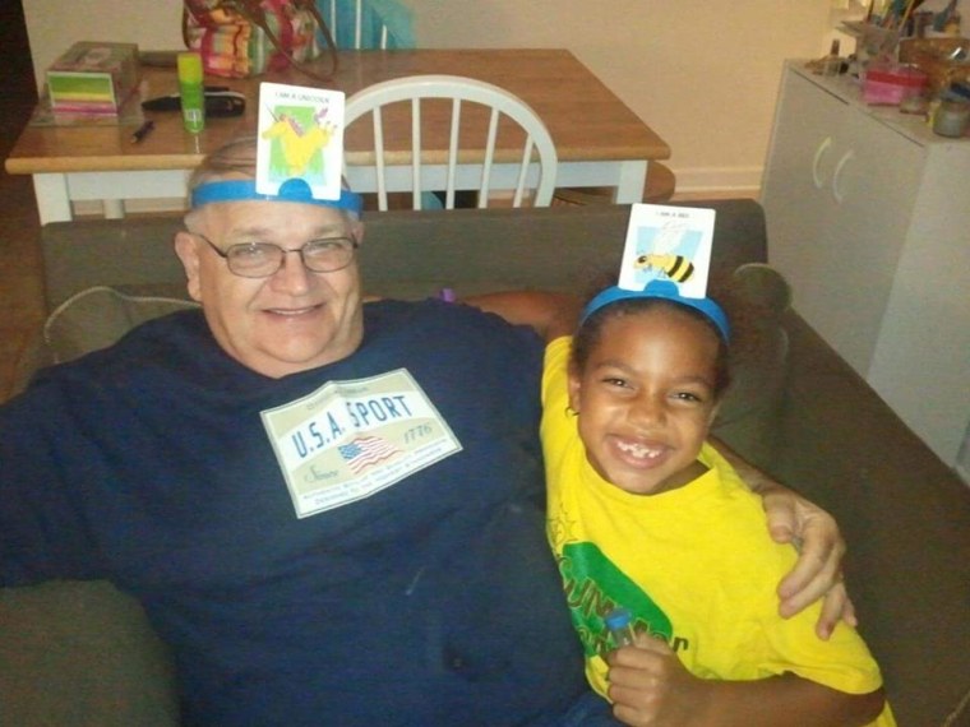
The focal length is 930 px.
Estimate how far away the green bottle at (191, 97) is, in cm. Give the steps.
Edges: (188, 51), (192, 134)
Physical span: about 18.5 cm
Span in the image = sqrt((192 - 188)^2 + (134 - 51)^2) = 83 px
Distance from the camera = focal length * physical span / span in the image = 930 * 18.5 / 83 = 207.3 cm
